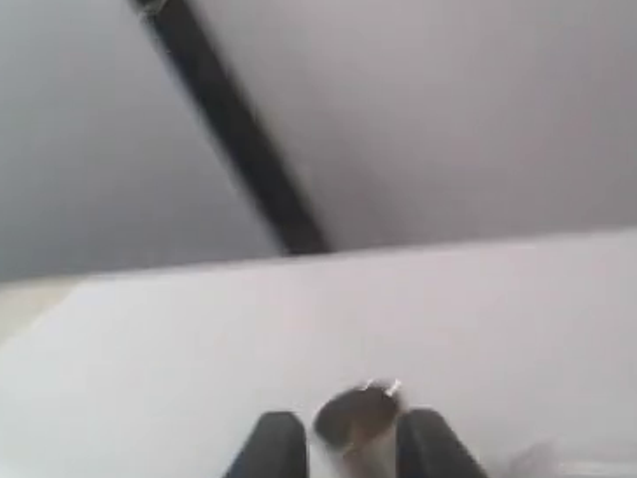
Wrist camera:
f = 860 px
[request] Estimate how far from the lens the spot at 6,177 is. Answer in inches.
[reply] Close to 66.8 in.
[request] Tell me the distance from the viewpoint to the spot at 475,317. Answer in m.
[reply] Somewhere near 0.762 m.
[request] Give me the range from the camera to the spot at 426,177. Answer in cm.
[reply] Looks like 109.3 cm.
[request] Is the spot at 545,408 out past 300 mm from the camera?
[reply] yes
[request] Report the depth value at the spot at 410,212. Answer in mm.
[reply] Roughly 1143 mm.
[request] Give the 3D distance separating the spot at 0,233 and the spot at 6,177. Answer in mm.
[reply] About 190 mm.
